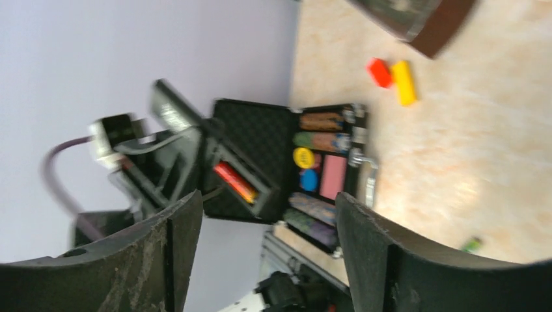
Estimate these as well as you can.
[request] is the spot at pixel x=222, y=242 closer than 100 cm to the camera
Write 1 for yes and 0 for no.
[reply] 1
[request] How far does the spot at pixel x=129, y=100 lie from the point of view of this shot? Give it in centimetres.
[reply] Depth: 67.2 cm.
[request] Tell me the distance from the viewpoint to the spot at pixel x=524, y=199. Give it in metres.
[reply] I'd estimate 0.318 m.
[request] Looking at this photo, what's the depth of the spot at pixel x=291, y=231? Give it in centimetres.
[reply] 67.1 cm or so.
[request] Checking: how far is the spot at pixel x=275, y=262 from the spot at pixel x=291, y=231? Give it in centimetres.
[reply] Straight line: 18.0 cm.
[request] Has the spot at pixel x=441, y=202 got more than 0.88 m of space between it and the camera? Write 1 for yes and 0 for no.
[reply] 0
